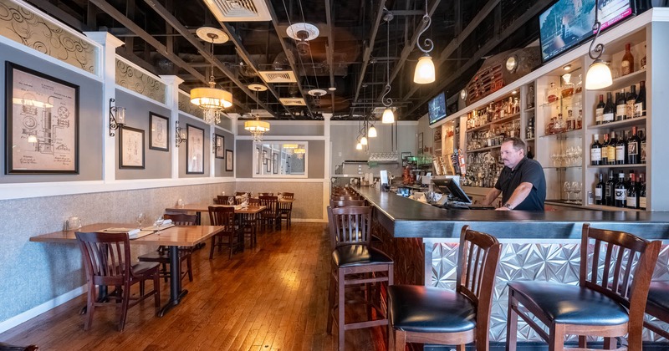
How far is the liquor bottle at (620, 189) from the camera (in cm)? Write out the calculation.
Edge pixels: (620, 172), (620, 207)
True size ~ 31.8 cm
Apparent size = 207 - 172 = 35 px
Focal length ~ 310 px
Distance = focal length * true size / apparent size = 310 * 31.8 / 35 = 281.7 cm
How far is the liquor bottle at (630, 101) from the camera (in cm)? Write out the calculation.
Edge pixels: (633, 84), (628, 118)
True size ~ 29.8 cm
Apparent size = sqrt((633 - 628)**2 + (118 - 84)**2) = 34 px
Distance = focal length * true size / apparent size = 310 * 29.8 / 34 = 271.7 cm
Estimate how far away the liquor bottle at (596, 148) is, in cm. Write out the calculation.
Edge pixels: (595, 134), (595, 165)
True size ~ 29.9 cm
Apparent size = 165 - 134 = 31 px
Distance = focal length * true size / apparent size = 310 * 29.9 / 31 = 299.0 cm
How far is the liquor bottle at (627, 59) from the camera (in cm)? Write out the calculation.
Edge pixels: (627, 43), (627, 74)
True size ~ 28.0 cm
Apparent size = 74 - 43 = 31 px
Distance = focal length * true size / apparent size = 310 * 28.0 / 31 = 280.0 cm
